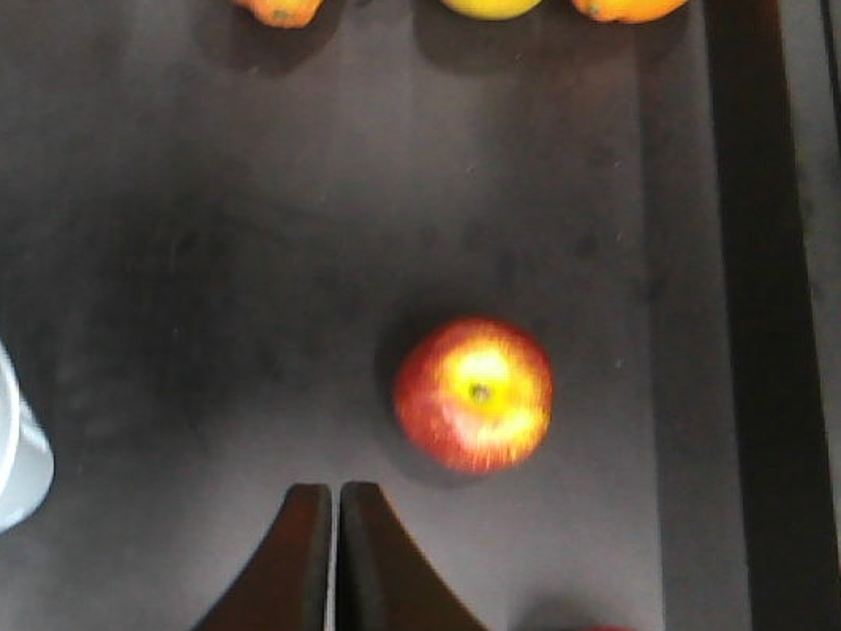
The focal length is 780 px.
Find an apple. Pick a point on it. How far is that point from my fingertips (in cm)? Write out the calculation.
Where the fingertips would meet: at (338, 543), depth ≈ 12.0 cm
Apple: at (475, 386), depth ≈ 35.8 cm
Forward = object depth − fingertip depth = 35.8 − 12.0 = 23.8 cm
Right of the fingertips ≈ 6.2 cm
Down from the fingertips ≈ -1.2 cm
Total distance = √(forward² + right² + down²) = √(23.8² + 6.2² + (-1.2)²) = 24.6 cm
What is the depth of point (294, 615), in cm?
8.0
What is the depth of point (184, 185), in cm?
46.1
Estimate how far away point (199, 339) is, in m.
0.435
